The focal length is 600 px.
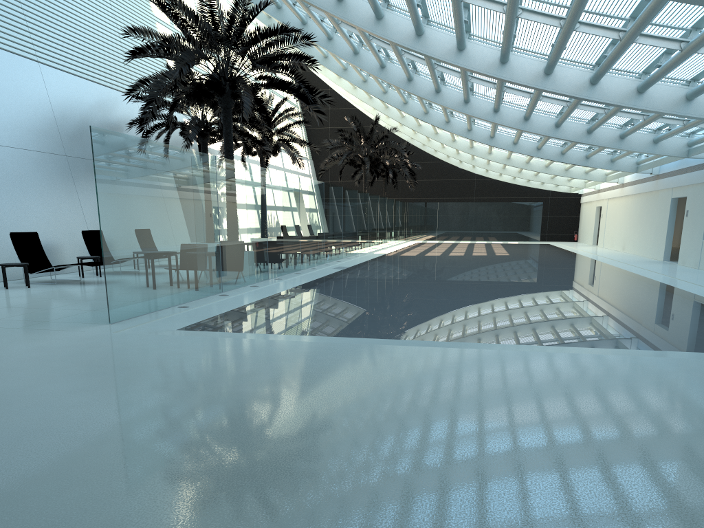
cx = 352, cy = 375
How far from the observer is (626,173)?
25.2 m

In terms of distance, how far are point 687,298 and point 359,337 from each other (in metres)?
7.95

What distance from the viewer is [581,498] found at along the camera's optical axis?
3.26m

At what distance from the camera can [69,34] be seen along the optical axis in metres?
18.3

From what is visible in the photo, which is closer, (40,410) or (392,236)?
(40,410)

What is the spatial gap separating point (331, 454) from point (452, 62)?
466 inches

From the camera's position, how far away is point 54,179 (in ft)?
54.5

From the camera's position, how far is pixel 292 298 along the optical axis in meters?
11.9

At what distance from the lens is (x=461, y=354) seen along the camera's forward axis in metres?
6.74

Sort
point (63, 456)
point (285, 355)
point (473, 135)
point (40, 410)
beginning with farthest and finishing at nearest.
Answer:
point (473, 135), point (285, 355), point (40, 410), point (63, 456)

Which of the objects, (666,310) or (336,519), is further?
(666,310)

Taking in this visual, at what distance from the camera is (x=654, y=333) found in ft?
27.2

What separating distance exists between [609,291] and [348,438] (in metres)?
11.0

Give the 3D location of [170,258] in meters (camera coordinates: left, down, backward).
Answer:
(3.06, -1.97, -10.13)

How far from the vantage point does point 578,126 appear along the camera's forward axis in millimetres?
18129

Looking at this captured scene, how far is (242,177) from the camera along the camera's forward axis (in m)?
13.0

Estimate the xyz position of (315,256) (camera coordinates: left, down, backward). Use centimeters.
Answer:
(117, -381, -1914)

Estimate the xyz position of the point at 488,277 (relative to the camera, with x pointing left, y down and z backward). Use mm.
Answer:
(-3706, -2665, -16278)

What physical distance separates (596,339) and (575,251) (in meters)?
23.6

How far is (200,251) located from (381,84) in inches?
609

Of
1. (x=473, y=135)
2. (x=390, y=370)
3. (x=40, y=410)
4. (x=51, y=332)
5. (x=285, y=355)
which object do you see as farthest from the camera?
(x=473, y=135)

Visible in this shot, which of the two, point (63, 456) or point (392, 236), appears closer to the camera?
point (63, 456)

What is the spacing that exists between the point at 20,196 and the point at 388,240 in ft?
72.4
